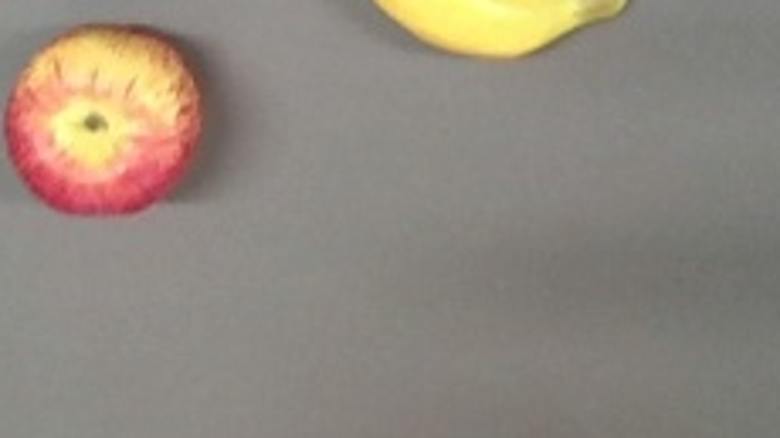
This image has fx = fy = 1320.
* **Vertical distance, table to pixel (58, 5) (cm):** 0.0
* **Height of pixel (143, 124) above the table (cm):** 6.3
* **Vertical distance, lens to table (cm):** 53.9
